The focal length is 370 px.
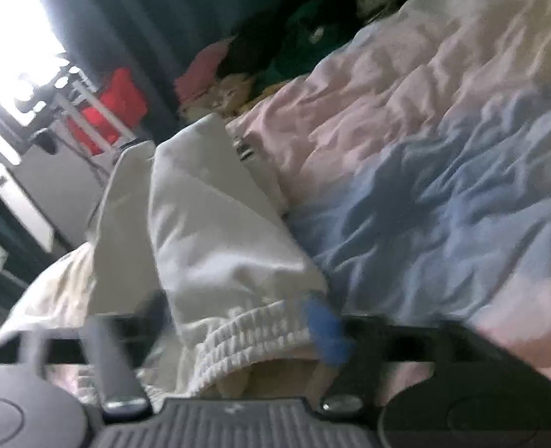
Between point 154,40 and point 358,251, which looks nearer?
point 358,251

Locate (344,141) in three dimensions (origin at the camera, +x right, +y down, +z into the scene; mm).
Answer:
(84, -98, 433)

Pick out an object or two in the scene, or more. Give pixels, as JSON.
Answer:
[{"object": "garment", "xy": [209, 220]}, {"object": "waistband", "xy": [249, 334]}]

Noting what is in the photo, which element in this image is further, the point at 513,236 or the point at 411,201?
the point at 411,201

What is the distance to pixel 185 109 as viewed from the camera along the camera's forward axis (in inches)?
53.20

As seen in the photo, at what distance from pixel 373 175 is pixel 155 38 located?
53.04 inches

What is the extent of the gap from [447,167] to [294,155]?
0.687 feet

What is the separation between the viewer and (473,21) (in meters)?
0.425

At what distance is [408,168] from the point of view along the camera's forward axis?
0.345 m

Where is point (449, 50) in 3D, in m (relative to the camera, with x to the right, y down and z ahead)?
(0.242, -0.231, 0.423)

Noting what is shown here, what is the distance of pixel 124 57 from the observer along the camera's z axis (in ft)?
4.397

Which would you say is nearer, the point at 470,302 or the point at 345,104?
the point at 470,302

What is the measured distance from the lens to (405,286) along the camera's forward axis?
27.3cm

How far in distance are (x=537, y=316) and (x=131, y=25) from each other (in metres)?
1.594

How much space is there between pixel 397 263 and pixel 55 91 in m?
1.157

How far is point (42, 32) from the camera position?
1283 millimetres

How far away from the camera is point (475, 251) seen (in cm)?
24.9

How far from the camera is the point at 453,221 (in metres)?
0.285
